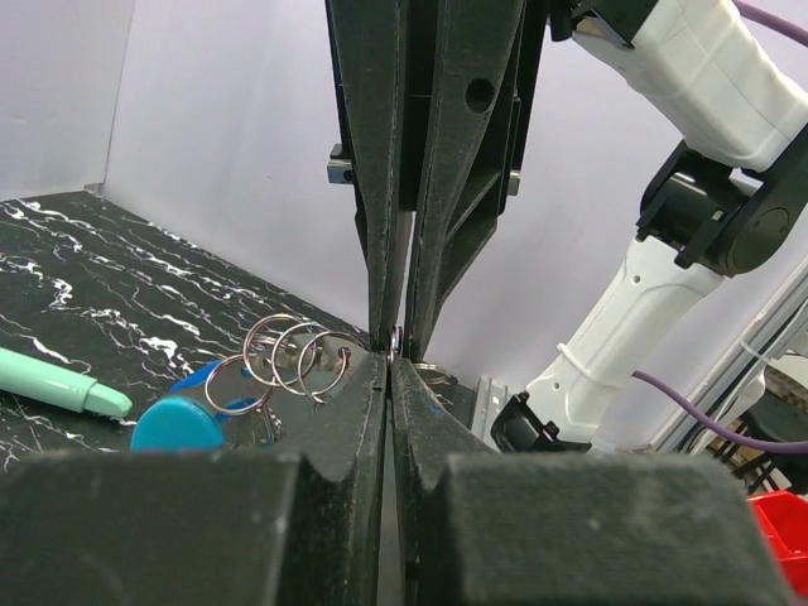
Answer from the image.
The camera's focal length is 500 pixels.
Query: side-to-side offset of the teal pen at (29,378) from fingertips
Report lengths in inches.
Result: left 12.3 in
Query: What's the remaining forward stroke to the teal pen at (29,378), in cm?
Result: 14.0 cm
